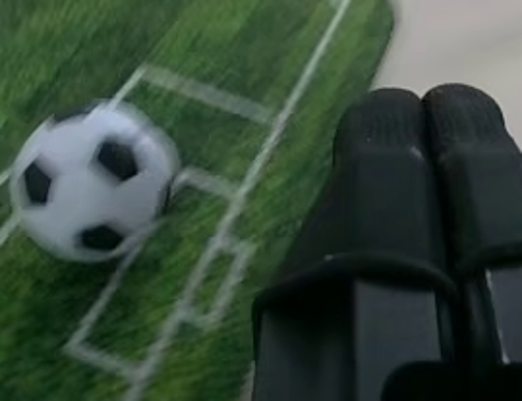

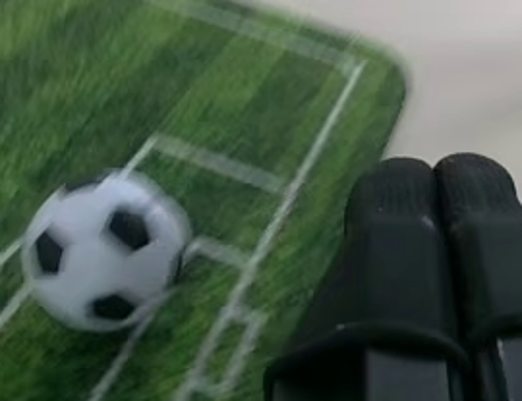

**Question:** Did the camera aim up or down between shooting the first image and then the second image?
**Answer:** up

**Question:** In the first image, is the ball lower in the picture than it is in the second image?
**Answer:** no

